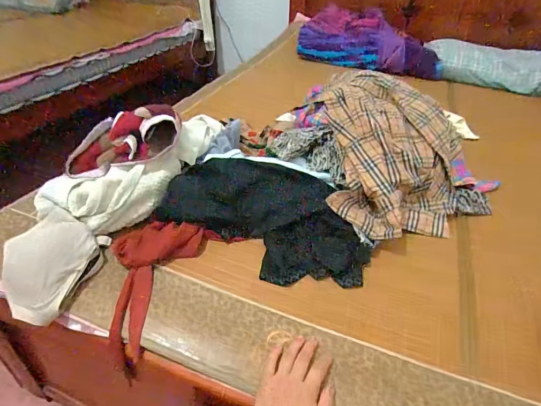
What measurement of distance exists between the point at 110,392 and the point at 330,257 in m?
0.699

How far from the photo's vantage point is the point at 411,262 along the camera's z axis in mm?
691

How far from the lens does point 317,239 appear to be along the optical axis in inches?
27.18

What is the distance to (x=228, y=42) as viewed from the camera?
258.6 centimetres

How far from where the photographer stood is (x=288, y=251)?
67.5cm

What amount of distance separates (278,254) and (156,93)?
5.714 ft

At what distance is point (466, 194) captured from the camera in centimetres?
83.3

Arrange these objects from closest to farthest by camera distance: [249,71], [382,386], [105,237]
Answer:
[382,386] → [105,237] → [249,71]

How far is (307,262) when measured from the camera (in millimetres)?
662

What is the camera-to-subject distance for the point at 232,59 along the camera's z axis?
8.665ft

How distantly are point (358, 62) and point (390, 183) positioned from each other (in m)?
1.213

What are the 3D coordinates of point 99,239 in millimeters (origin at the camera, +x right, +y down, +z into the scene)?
(-316, 68, 665)

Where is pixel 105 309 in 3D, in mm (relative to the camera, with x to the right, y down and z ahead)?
(-274, 177, 596)

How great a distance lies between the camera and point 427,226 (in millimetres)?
761

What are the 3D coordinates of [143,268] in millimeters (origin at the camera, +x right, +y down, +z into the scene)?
(-223, 115, 631)

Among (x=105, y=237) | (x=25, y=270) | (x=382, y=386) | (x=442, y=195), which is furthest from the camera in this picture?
(x=442, y=195)

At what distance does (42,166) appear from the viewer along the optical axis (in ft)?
5.462

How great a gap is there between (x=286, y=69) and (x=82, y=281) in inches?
49.23

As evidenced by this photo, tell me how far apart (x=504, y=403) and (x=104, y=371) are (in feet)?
2.910

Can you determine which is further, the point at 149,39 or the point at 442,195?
the point at 149,39

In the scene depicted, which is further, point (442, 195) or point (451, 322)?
point (442, 195)

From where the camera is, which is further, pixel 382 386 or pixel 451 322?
pixel 451 322

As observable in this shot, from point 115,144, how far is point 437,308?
66.2 centimetres
